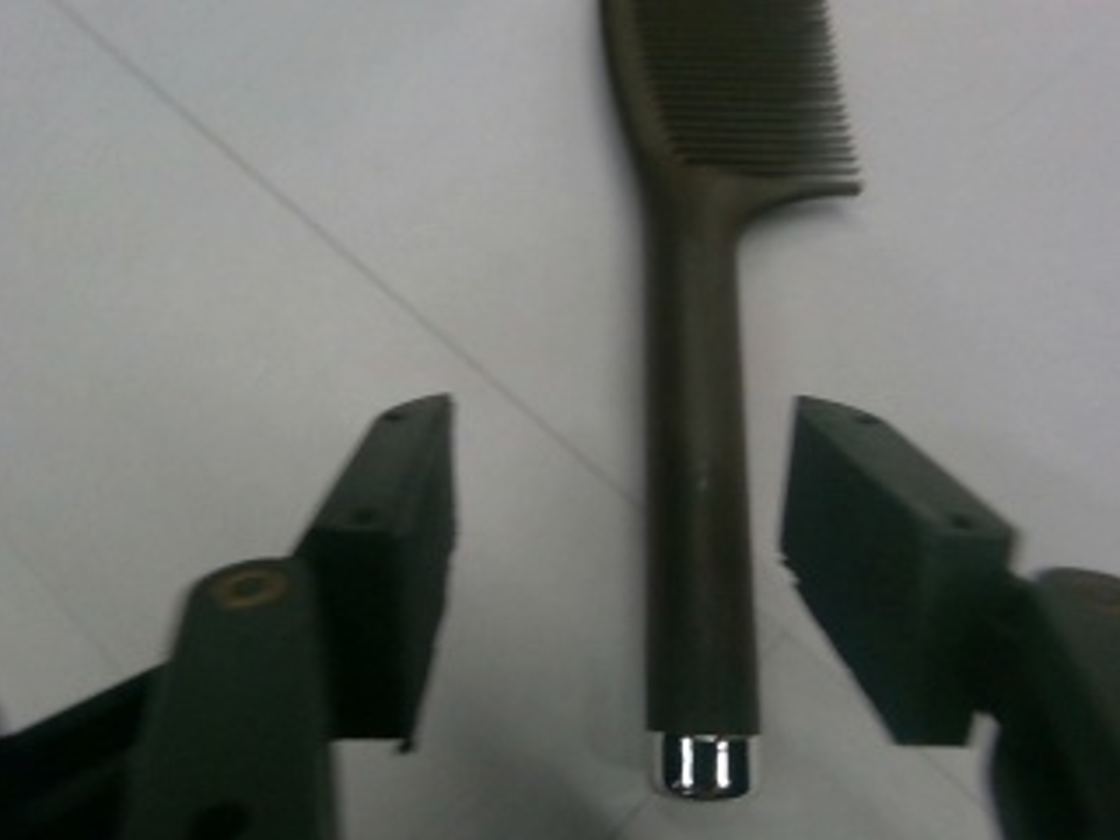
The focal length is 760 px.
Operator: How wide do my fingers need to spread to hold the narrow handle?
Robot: 0.017 m
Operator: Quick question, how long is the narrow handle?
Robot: 0.097 m
